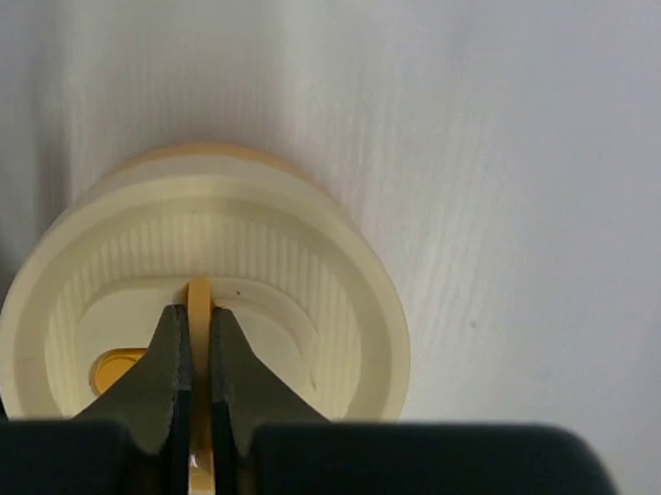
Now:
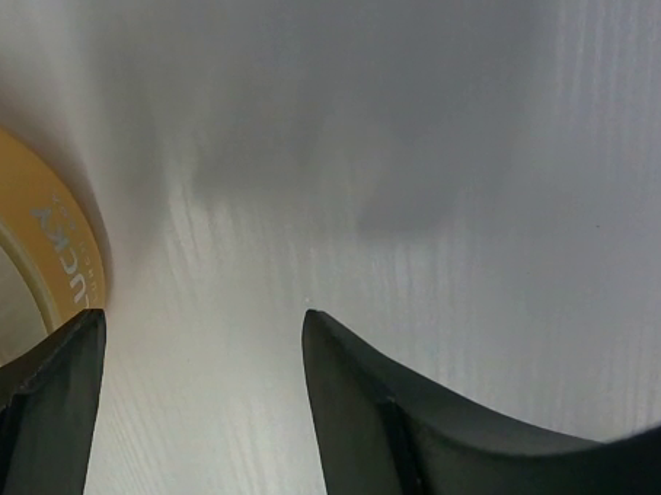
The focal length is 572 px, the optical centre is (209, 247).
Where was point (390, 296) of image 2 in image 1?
[536, 327]
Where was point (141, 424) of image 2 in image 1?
hidden
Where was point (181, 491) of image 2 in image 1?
out of view
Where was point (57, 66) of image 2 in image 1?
[344, 95]
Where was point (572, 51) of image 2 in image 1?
out of view
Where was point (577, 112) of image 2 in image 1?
out of view
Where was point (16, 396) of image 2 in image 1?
on the gripper
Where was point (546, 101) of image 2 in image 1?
out of view
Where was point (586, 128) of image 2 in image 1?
out of view
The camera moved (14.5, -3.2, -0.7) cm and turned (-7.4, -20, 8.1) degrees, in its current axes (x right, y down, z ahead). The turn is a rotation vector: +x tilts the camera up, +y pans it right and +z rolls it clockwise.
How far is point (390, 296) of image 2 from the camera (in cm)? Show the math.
Same point in image 1: (536, 327)
Lens distortion: small
Corrected for the turn = (536, 327) rotated by (7.4, 20, -8.1) degrees = (887, 187)
Parallax in x = 887 − 390 = 497 px
Pixels from centre = 887 − 209 = 678 px
Depth = (focal length × move right − pixels from centre × move ahead) ÷ parallax = (572 × 14.5 − 678 × (-0.7)) ÷ 497 = (8294 − (-474.6)) ÷ 497 = 8768.6 ÷ 497 = 17.6 cm
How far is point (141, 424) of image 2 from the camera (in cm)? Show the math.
Same point in image 1: hidden, so can't triangulate
Estimated depth ≈ 23.0 cm
